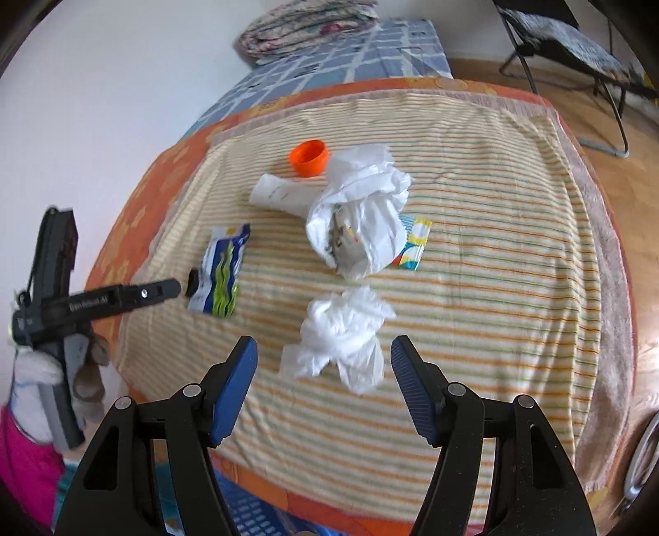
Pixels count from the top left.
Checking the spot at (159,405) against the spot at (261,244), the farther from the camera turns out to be the spot at (261,244).
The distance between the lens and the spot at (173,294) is twenty centimetres.
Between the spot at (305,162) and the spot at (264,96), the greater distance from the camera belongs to the spot at (264,96).
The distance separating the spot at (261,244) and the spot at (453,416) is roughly twenty-three centimetres.
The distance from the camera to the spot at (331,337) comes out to sixteen centimetres.
